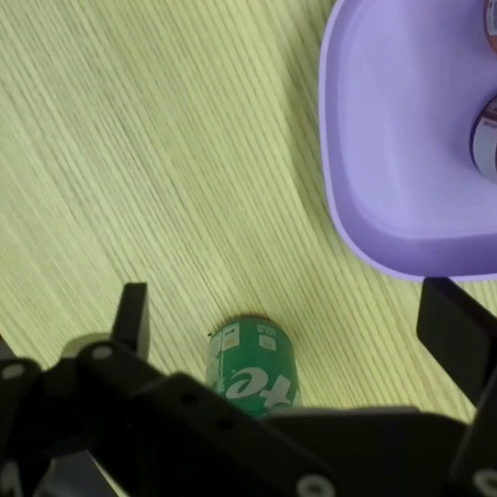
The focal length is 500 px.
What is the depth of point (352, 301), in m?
0.326
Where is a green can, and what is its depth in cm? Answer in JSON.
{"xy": [250, 366], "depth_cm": 27.9}
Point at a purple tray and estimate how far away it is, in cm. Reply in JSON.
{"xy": [429, 221], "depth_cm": 29.9}
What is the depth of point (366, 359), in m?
0.342
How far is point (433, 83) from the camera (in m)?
0.270
